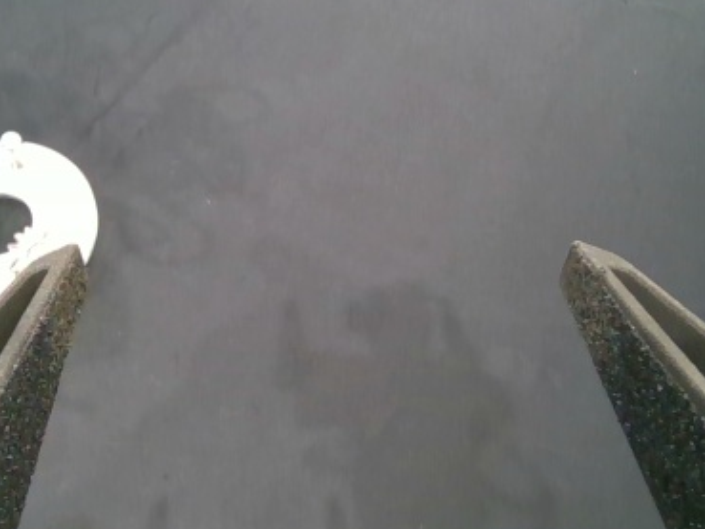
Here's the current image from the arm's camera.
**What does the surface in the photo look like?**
It is a plain, dark grey surface with some faint darker smudges.

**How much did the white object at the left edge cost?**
Can't tell from the photo.

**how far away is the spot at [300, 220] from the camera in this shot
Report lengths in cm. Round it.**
46 centimeters.

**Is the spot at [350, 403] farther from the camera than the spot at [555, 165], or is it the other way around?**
The spot at [555, 165].

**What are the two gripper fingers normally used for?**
They are normally used to grasp and hold objects.

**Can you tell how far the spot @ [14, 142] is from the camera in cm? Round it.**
42 centimeters.

